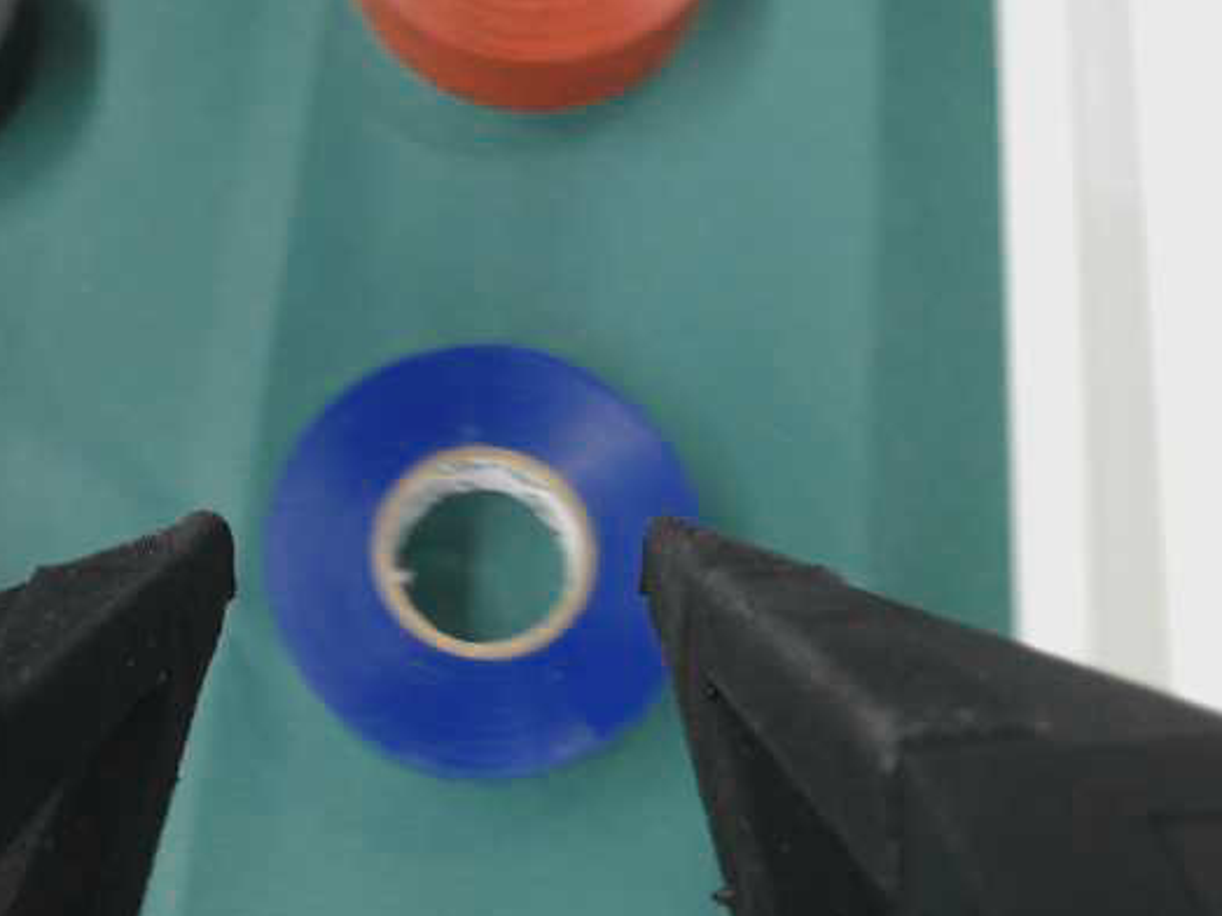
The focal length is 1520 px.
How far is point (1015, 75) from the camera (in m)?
0.260
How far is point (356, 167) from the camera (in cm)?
29.8
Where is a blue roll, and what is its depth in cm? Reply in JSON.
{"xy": [480, 667], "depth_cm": 25.2}
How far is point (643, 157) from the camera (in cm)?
29.9
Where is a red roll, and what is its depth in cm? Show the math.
Location: (533, 24)
Opposite edges: (365, 15), (690, 15)
Size in pixels = 690 - 365 = 325 px
Real size ≈ 6.3 cm
Depth = focal length * real size / size in pixels = 1520 * 6.3 / 325 = 29.5 cm
